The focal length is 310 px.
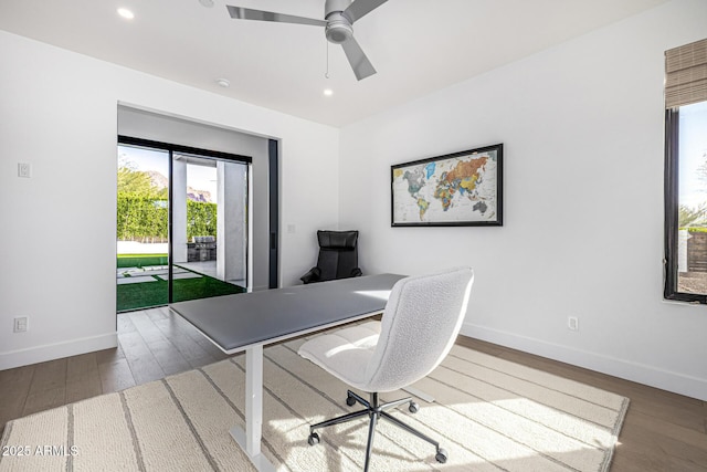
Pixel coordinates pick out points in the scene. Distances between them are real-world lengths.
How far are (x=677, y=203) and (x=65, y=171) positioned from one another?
15.7 feet

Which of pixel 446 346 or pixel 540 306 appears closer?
pixel 446 346

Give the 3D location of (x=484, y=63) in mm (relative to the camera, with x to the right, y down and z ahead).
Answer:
(1226, -1615, 2918)

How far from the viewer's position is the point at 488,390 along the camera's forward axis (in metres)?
2.16

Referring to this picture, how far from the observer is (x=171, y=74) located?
3.11 meters

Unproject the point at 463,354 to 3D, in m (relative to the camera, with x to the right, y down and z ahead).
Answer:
(0.99, 1.06, 2.79)

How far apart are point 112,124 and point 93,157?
14.1 inches

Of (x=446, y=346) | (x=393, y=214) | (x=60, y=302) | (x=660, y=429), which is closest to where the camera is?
(x=446, y=346)

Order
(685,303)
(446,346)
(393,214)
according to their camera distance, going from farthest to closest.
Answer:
(393,214), (685,303), (446,346)

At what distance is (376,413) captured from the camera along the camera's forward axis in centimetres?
159

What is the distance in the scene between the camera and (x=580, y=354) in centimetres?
254

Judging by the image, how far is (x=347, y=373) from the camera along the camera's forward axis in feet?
4.52

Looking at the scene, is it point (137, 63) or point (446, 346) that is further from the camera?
point (137, 63)

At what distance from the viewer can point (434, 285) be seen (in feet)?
4.02

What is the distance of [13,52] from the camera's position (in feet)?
8.16

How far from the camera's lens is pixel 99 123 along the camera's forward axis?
287cm

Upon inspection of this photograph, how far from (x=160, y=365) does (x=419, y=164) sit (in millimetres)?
3204

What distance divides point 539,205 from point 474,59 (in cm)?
144

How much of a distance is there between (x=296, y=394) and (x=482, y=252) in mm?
2167

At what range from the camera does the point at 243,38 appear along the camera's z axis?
251cm

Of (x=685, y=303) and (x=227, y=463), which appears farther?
(x=685, y=303)

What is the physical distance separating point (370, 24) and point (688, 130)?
2317 millimetres

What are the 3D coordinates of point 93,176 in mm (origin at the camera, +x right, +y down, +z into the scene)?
(-2375, -545, 2844)
